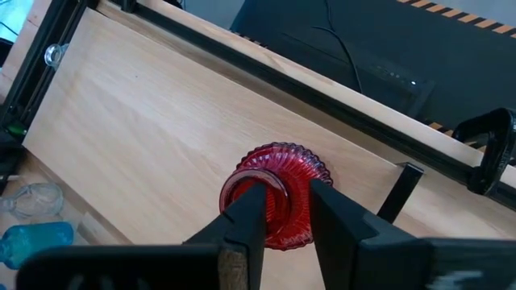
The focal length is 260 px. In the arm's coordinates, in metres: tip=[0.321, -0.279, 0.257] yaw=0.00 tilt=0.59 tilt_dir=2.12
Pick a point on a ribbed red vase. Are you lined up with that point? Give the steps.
Ribbed red vase: at (282, 165)
Going straight down, the gripper lands at: (287, 189)
Error right in the picture ≈ -0.003 m
Error up in the picture ≈ 0.010 m
Picture right, in the arm's axes = (cos(yaw), sin(yaw)) = (cos(0.00), sin(0.00)) = (1.000, 0.000)
Picture up, in the arm's axes = (-sin(yaw), cos(yaw)) = (0.000, 1.000)
Move = error right * picture right + error up * picture up = -0.003 * (1.000, 0.000) + 0.010 * (0.000, 1.000) = (-0.003, 0.010) m
New position = tip + move = (0.321, -0.279) + (-0.003, 0.010) = (0.318, -0.269) m
Length of the move = sqrt((-0.003)^2 + 0.010^2) = 0.010 m
Lined up (within 0.02 m)? 0.010 < 0.02, so yes
